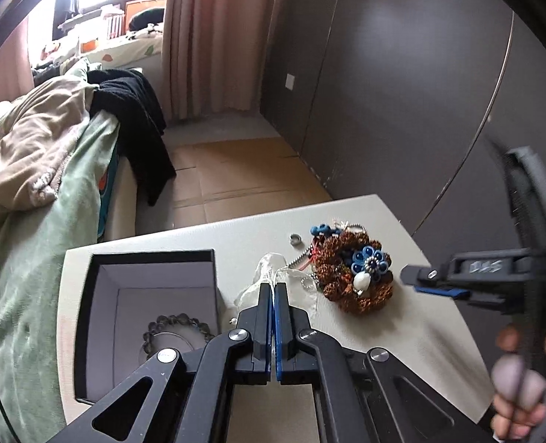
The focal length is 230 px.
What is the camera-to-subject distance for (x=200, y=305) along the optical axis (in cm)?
18.3

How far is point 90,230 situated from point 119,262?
237mm

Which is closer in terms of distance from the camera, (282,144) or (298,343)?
(298,343)

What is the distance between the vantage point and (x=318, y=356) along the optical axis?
6.4 centimetres

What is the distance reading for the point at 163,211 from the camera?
32.96 inches

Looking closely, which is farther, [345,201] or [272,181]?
[272,181]

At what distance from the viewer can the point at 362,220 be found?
11.32 inches

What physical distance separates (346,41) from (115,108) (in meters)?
0.87

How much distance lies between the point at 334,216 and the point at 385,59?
0.66m

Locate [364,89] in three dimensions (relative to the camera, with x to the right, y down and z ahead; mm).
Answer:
(329, -480, 678)

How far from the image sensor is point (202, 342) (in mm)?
161

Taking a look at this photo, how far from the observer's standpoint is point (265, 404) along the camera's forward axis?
0.14 m

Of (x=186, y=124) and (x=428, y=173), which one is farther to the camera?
(x=186, y=124)

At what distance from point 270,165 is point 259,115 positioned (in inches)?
27.07

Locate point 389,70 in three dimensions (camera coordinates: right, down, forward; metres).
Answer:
(0.376, -0.497, 0.549)

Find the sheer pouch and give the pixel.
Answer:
(269, 269)

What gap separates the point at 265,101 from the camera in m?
1.47

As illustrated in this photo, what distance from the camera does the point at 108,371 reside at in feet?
0.39
